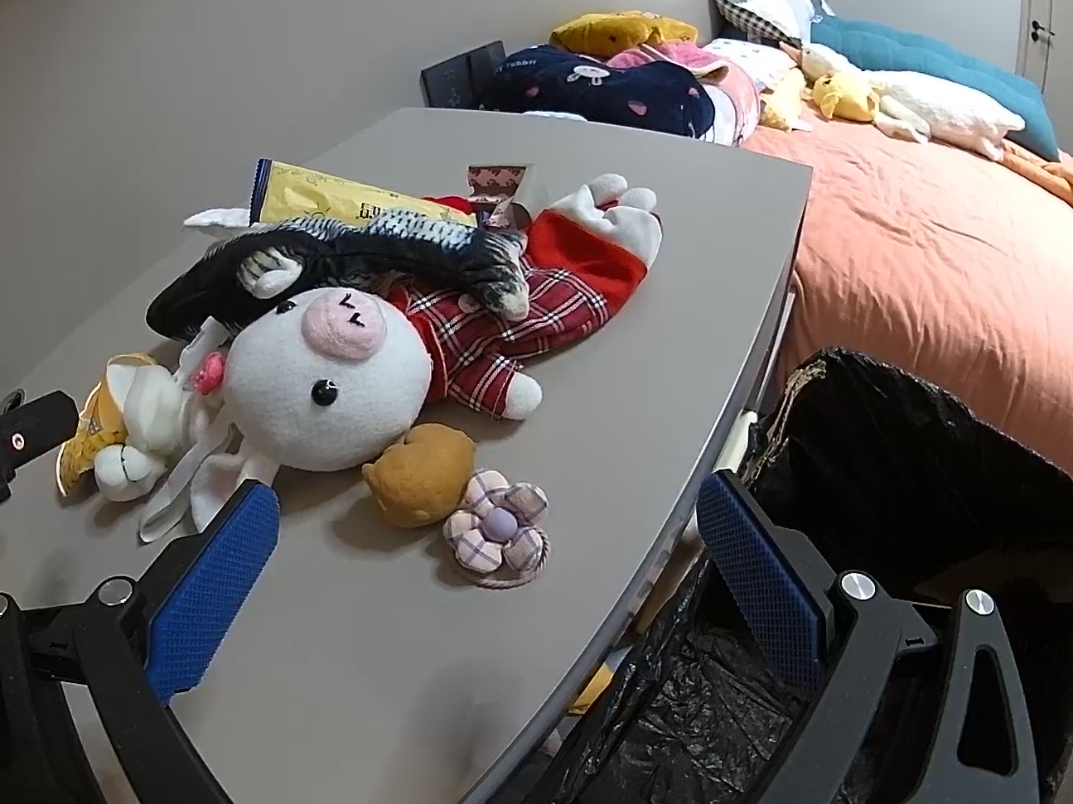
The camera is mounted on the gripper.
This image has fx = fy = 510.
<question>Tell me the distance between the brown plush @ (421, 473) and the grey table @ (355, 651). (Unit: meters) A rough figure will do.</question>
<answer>Around 0.07m, point to point.</answer>
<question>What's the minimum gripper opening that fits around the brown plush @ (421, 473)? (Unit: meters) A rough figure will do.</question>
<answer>About 0.04m, judging by the image.</answer>
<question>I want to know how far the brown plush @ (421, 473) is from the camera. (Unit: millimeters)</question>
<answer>182mm from the camera.</answer>
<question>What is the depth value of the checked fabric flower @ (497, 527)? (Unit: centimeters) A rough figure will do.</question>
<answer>Around 17cm.</answer>
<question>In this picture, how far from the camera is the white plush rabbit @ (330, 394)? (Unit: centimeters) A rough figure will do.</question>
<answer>About 18cm.</answer>
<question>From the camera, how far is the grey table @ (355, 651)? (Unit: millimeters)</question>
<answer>Estimated at 157mm.</answer>
